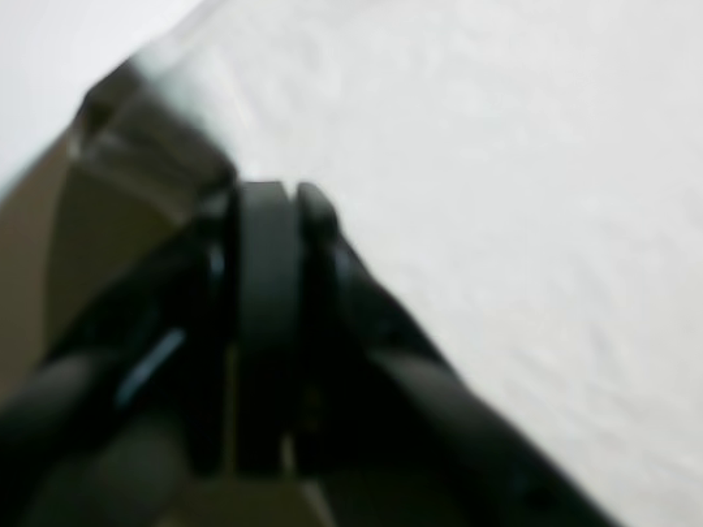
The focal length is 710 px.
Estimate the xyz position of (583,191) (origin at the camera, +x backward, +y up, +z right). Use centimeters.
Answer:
(-30.8, 2.9, 9.3)

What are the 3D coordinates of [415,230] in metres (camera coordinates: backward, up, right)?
(-0.257, 0.011, 0.021)

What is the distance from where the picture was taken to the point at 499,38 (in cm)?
29.9

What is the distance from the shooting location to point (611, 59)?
333 mm

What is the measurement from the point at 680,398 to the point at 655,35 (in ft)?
0.543

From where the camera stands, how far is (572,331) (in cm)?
29.0

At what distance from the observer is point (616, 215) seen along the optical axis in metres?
0.315

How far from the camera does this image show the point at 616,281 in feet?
1.012

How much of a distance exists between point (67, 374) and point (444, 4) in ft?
0.817

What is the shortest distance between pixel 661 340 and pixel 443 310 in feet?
0.379

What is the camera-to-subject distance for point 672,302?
12.79 inches

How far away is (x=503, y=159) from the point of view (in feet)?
0.944

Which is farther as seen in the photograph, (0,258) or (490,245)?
(490,245)

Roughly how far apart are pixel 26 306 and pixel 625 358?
233 millimetres

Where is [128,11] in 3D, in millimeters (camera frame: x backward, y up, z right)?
(-213, 79, -70)

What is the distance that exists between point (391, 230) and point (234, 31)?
0.281 feet

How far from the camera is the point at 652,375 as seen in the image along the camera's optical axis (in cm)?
31.1

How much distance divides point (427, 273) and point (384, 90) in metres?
0.069

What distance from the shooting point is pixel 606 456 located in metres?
0.288

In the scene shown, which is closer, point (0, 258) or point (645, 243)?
point (0, 258)
